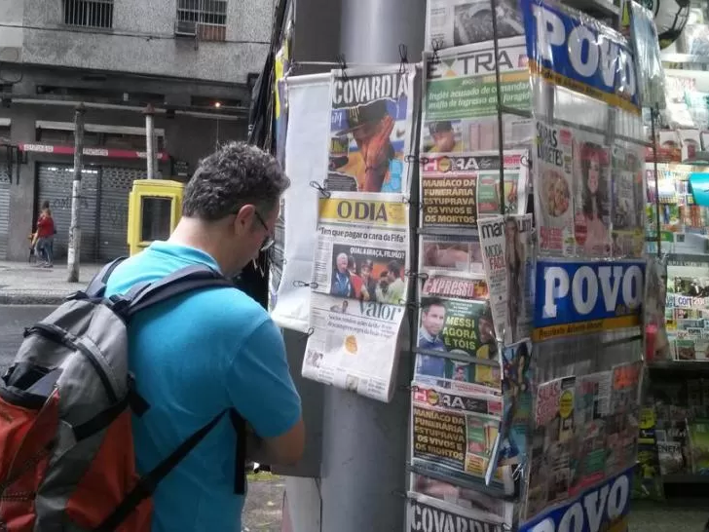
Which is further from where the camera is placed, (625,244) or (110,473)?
(625,244)

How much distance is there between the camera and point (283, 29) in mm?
3520

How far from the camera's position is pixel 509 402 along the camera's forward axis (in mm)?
1932

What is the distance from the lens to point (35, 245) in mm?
19613

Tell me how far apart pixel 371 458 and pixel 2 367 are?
24.2ft

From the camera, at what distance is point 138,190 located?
11.6 meters

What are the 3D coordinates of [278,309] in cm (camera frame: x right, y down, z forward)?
(-26, 15, 252)

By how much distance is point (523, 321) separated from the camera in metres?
1.96

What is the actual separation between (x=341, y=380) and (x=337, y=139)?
29.6 inches

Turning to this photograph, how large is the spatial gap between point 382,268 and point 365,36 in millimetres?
739

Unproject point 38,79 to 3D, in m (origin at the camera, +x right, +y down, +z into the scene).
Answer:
(-9.47, -5.59, 21.50)

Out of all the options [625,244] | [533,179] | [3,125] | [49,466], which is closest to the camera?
[49,466]

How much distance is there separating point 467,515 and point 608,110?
1293 millimetres

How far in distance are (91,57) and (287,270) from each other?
70.5 ft

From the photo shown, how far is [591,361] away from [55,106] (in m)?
22.0

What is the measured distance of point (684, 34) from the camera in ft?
14.6

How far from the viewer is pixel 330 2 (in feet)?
8.38

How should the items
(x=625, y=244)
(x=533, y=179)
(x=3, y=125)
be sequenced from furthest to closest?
1. (x=3, y=125)
2. (x=625, y=244)
3. (x=533, y=179)

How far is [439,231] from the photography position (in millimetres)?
2094

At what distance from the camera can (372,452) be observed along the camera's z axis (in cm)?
234

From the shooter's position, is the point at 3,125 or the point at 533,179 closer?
the point at 533,179

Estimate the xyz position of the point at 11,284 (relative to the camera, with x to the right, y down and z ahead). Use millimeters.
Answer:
(-7455, 392, 15562)

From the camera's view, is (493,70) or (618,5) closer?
(493,70)
